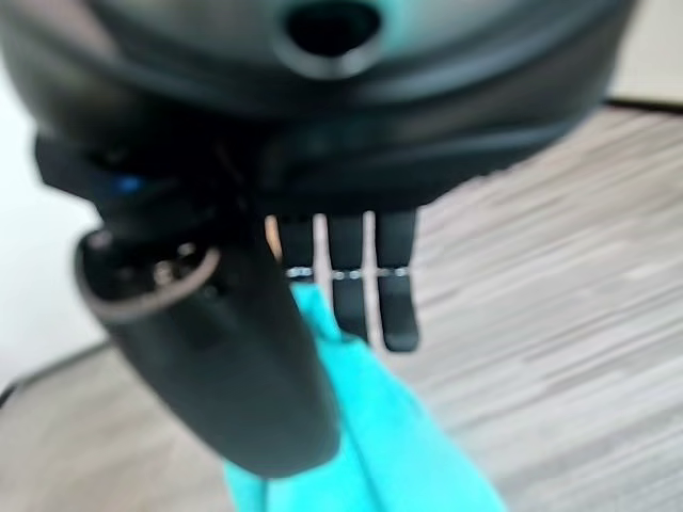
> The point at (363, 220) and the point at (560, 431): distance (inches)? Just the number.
21
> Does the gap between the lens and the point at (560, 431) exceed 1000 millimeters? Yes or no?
no
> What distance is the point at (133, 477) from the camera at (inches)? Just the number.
31
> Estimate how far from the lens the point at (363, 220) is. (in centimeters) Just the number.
15
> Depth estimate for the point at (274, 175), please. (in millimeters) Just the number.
61
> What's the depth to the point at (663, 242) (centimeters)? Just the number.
63
